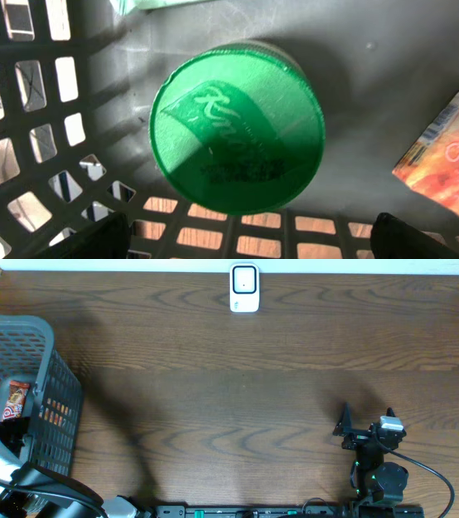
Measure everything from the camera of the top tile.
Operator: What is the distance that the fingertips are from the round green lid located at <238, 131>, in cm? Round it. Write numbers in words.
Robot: three centimetres
